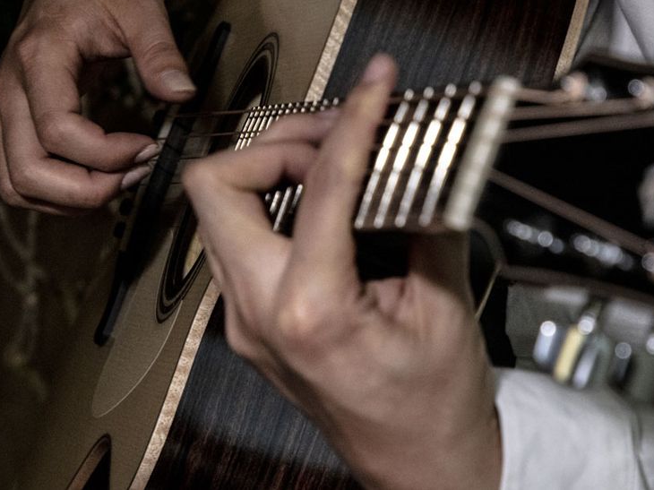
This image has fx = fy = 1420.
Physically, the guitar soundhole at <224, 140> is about 11.5 cm in length.
